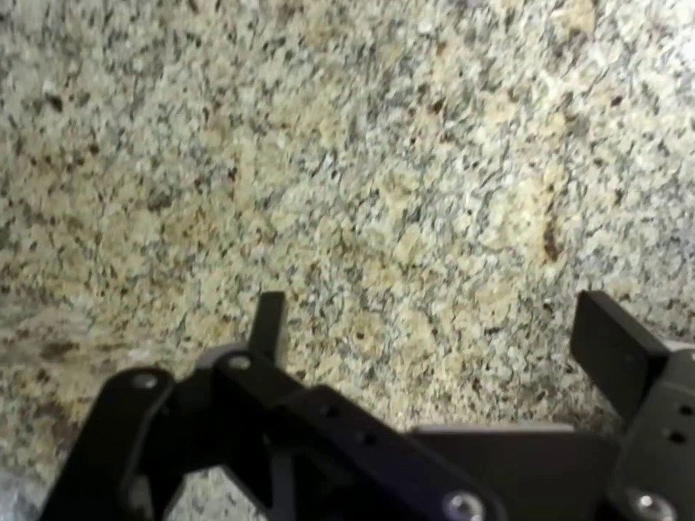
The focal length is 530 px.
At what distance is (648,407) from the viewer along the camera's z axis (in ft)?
0.313

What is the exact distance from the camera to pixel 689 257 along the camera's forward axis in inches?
15.19

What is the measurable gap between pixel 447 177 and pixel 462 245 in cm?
5.1

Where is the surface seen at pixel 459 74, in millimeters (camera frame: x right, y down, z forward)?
(77, -128, 367)

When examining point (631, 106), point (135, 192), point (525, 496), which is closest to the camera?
point (525, 496)

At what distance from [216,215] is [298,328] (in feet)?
0.351

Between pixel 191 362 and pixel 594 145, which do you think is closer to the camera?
pixel 594 145

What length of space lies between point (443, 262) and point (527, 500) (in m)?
0.319

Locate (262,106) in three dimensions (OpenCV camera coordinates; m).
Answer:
(-0.061, -0.111, 0.378)

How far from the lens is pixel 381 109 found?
0.375 metres

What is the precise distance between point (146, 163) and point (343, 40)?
168 mm

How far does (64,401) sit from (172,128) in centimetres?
19.8

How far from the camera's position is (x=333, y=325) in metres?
0.412

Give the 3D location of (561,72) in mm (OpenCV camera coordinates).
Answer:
(144, -127, 364)

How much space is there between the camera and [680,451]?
8.4cm

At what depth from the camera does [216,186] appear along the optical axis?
1.286 feet

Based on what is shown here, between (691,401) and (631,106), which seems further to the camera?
(631,106)

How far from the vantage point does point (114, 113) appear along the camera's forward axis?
0.384 meters

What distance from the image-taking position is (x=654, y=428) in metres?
0.090

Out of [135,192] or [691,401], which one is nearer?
[691,401]

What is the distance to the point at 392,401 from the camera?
16.64 inches

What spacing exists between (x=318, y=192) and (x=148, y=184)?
128mm

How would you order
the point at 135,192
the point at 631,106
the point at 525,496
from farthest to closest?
the point at 135,192 → the point at 631,106 → the point at 525,496
